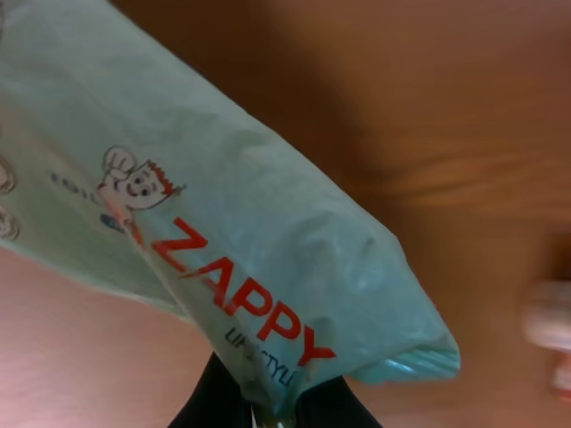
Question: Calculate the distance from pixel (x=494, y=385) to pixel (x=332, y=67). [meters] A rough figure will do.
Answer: My estimate is 0.31 meters.

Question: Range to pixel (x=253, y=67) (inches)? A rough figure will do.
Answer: Depth: 9 inches.

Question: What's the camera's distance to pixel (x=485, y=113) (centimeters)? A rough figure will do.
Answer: The depth is 35 centimeters.

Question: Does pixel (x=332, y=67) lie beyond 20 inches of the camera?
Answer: No

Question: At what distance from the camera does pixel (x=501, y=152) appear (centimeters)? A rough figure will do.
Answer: Looks like 36 centimeters.

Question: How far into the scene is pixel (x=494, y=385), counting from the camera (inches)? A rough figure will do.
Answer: 14 inches.

